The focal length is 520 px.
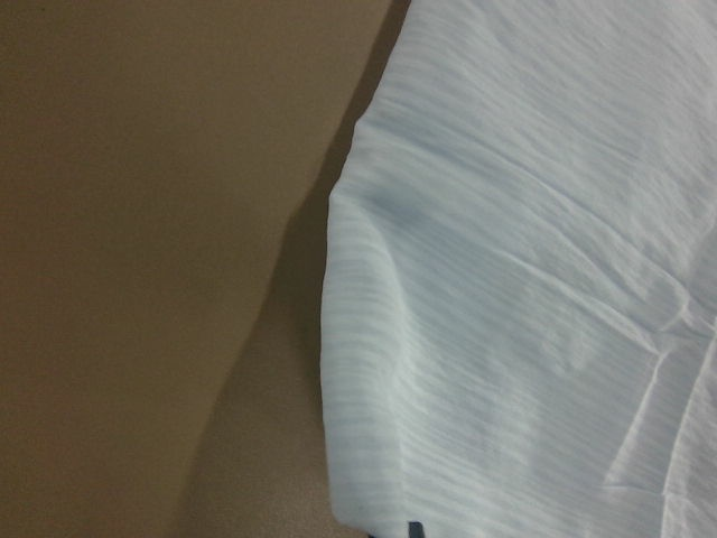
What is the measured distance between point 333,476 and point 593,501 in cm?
13.8

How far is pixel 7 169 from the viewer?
0.17 metres

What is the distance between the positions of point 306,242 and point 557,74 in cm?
12.3

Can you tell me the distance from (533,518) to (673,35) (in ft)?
0.71

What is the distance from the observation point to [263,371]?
19.2cm

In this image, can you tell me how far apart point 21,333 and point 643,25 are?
270 mm

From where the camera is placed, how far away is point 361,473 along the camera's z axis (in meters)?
0.15

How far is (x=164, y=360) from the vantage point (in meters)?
0.18

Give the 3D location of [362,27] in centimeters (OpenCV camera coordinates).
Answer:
(0.1, -9.0, 19.3)

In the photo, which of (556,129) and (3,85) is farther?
(556,129)

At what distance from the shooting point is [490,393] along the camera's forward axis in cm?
21.1

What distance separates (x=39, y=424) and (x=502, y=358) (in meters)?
0.17

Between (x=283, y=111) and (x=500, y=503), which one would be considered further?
(x=500, y=503)

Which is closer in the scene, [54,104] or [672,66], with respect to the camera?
[54,104]

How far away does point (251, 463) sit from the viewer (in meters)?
0.19

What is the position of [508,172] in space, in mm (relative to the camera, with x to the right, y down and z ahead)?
(59, -39, 205)

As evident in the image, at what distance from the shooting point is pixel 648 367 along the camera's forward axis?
229mm

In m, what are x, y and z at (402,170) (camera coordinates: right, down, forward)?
(0.016, -0.038, 0.195)

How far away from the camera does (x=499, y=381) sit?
21.2 cm

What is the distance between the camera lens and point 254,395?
0.19 meters

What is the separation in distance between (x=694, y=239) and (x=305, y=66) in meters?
0.18
